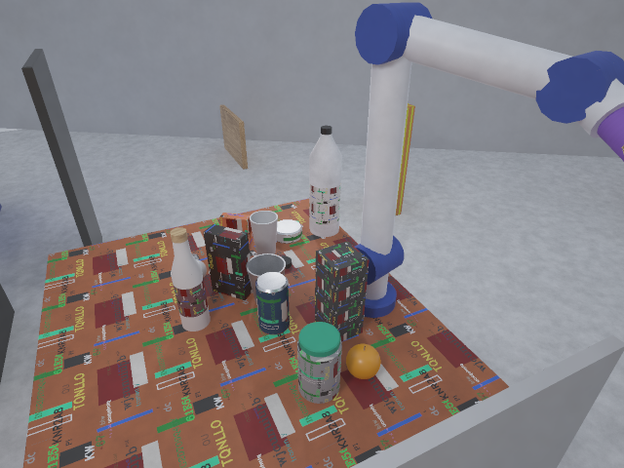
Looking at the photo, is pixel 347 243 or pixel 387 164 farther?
pixel 347 243

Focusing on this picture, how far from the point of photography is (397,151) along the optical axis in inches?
28.92

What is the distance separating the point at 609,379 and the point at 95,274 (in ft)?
6.215

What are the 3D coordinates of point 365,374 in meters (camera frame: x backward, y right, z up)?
(-0.738, 0.096, -0.254)

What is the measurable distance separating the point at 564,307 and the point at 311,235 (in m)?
1.498

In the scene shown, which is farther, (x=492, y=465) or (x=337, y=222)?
(x=337, y=222)

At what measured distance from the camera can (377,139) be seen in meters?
0.722

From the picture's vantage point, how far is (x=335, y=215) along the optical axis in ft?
3.841

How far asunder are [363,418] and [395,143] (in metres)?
0.479

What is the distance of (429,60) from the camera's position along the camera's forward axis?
24.85 inches

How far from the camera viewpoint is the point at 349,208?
2.854m

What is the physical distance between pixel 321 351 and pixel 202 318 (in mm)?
324

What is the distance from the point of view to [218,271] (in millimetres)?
941

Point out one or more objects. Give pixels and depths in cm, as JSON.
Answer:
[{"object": "jar", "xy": [319, 362], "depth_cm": 66.1}, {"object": "can", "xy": [289, 231], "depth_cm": 115.2}, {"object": "bottle", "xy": [325, 185], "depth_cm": 110.7}, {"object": "box", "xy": [341, 288], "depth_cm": 76.7}]

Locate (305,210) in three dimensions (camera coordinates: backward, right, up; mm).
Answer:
(-1333, -21, 78)

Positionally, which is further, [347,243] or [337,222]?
[337,222]

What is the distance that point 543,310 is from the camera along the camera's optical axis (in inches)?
77.50

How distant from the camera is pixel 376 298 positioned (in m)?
0.905
